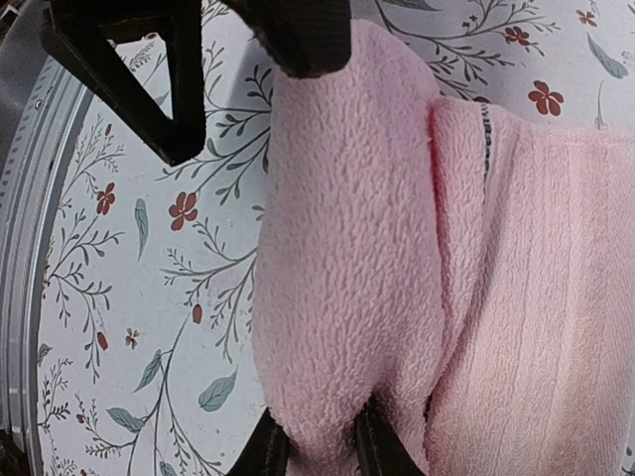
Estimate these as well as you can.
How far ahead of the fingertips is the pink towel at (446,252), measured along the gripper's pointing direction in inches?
0.7 inches
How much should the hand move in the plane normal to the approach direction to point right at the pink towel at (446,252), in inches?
1.4 inches to the right / 1.7 inches up
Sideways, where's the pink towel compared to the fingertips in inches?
1.4 inches to the right
